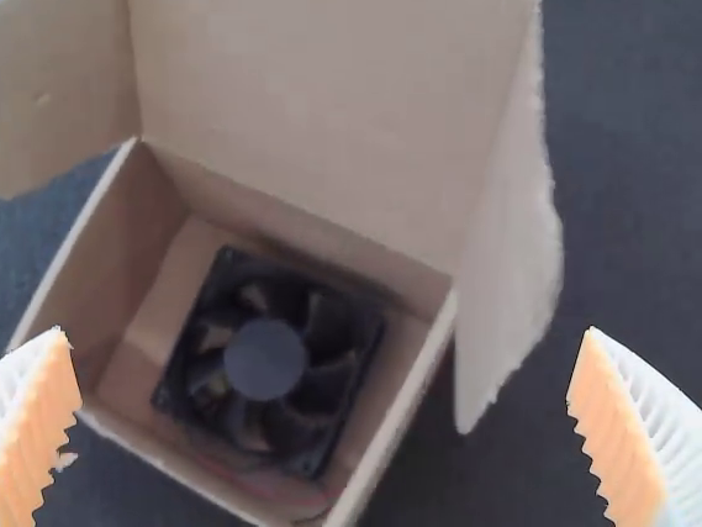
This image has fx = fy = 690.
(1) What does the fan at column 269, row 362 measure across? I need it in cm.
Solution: About 9.2 cm
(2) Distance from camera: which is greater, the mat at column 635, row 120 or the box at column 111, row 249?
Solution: The mat
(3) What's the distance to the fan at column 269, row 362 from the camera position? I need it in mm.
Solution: About 332 mm
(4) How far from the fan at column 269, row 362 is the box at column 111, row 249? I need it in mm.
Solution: About 98 mm
